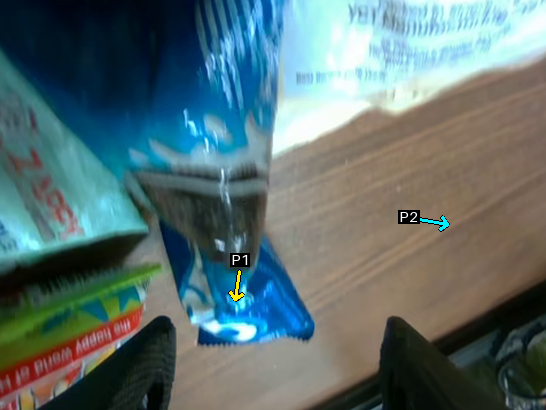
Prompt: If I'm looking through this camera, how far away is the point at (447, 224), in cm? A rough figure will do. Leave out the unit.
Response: 24

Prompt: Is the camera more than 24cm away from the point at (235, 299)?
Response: No.

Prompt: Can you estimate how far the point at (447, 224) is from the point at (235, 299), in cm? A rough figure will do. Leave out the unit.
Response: 16

